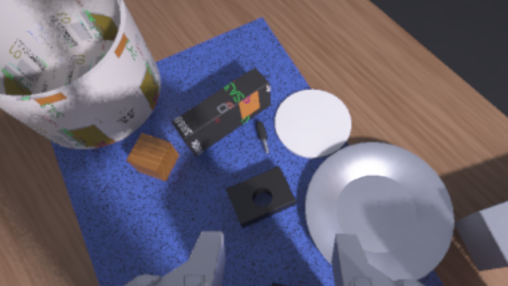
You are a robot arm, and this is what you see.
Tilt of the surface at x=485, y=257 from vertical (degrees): 0°
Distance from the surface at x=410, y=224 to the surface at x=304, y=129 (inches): 6.1 inches
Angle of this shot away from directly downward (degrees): 26°
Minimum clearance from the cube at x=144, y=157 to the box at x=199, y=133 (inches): 0.5 inches
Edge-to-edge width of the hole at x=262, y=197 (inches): 0.8 inches
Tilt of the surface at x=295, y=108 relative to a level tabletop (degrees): 0°
